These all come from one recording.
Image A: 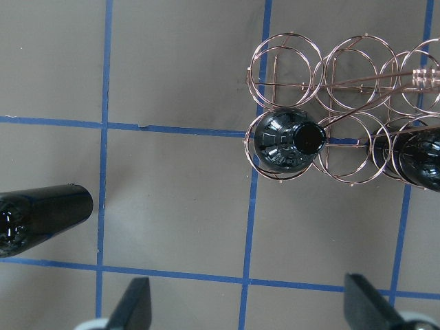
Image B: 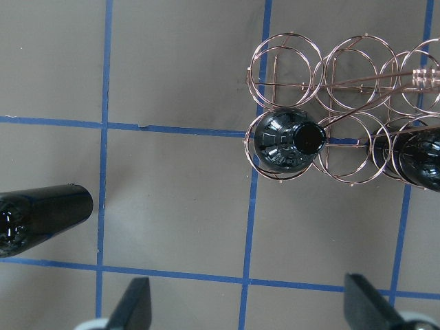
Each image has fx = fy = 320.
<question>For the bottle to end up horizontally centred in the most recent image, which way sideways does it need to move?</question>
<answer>right</answer>
